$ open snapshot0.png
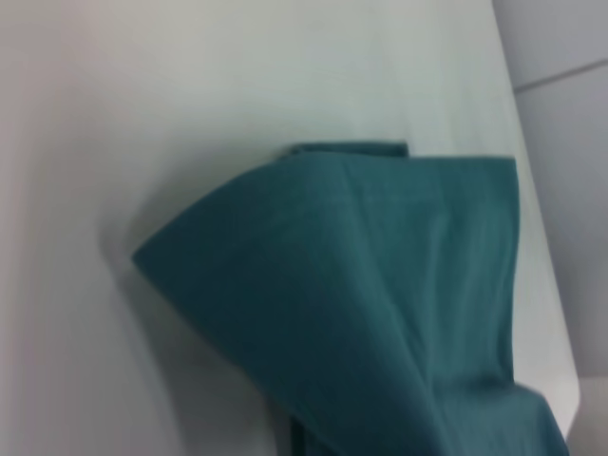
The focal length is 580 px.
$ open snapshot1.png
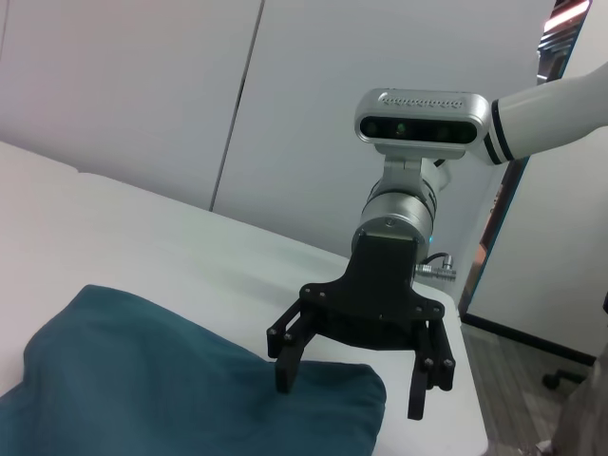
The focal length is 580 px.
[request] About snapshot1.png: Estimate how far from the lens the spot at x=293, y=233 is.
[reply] ~35.5in
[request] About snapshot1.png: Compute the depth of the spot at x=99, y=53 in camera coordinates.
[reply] ~34.9in
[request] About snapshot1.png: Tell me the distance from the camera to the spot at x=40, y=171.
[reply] ~33.1in
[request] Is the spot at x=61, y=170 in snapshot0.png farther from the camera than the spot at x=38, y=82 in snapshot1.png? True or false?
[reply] false
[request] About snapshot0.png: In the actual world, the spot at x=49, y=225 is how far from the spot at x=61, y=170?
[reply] ~0.7in
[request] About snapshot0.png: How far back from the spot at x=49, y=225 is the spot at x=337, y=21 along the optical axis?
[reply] ~7.3in
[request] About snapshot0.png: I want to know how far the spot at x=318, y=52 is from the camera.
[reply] ~12.7in
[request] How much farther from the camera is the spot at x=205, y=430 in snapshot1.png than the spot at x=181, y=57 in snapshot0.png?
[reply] 4.7in
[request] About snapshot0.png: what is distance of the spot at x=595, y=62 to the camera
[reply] ~27.8in
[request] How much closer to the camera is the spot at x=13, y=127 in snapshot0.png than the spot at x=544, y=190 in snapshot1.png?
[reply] 97.6in
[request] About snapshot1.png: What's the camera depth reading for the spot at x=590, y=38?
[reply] ~93.3in
